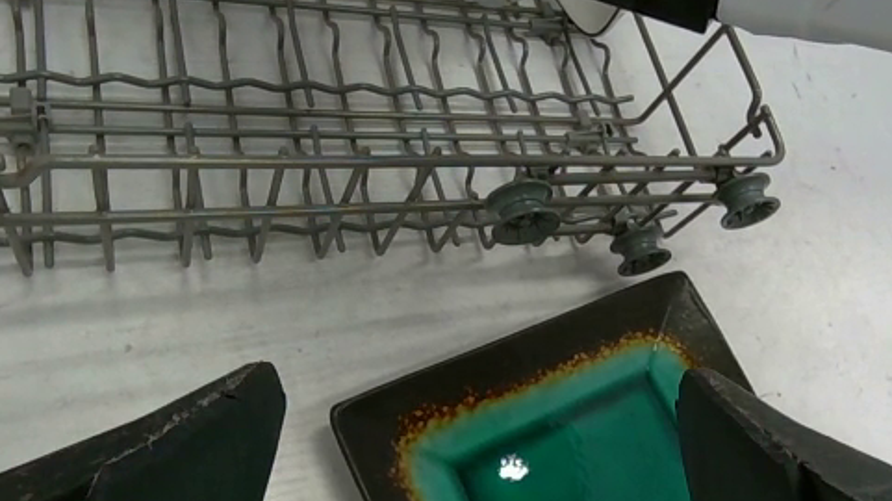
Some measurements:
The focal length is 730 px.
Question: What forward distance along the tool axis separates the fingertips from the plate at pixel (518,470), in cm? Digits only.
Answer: 6.8

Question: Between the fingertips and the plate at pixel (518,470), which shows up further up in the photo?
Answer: the fingertips

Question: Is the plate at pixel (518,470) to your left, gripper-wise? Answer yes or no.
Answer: no

